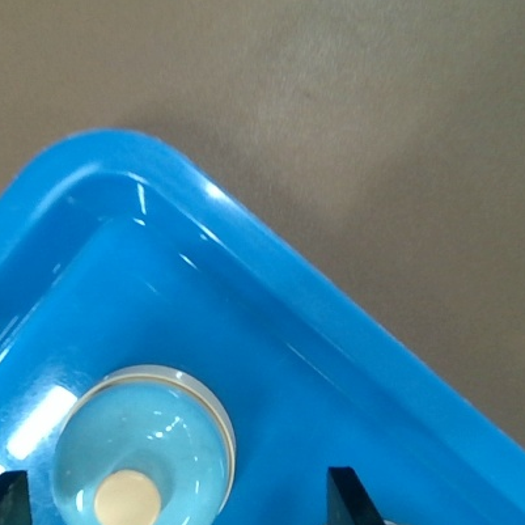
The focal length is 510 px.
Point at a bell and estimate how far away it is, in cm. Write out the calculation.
Location: (145, 469)
Endpoints: (62, 428), (226, 502)
Size in the image = √((226 − 62)² + (502 − 428)²) = 180 px
Real size ≈ 6.0 cm
Distance from the camera = focal length × real size ÷ size in the image = 510 × 6.0 ÷ 180 = 17.0 cm
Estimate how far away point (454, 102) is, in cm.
18.1
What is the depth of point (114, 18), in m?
0.18
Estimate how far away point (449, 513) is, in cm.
18.9
